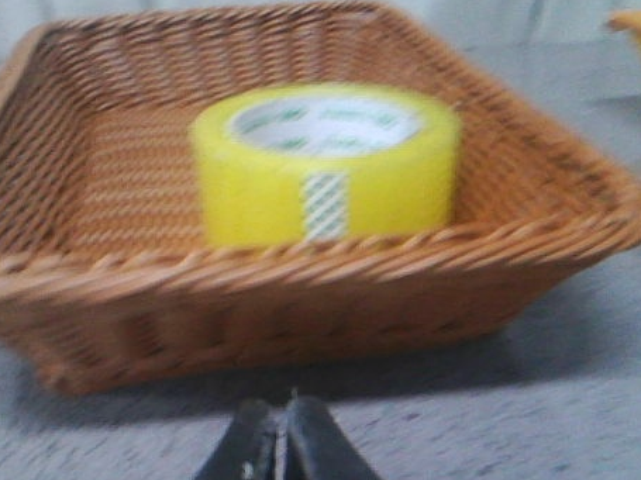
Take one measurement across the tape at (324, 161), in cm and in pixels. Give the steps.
Real span ≈ 10.4 cm
Opposite edges: (197, 172), (457, 150)
Span in the image = √((457 - 197)² + (172 - 150)²) = 261 px
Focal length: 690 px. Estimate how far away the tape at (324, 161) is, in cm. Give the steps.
Depth = focal length × real span / span in the image = 690 × 10.4 / 261 = 27.5 cm
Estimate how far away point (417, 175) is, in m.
0.260
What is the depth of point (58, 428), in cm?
23.4
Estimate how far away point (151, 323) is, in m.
0.214
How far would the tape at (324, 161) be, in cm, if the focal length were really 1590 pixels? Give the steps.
Depth = focal length × real span / span in the image = 1590 × 10.4 / 261 = 63.4 cm
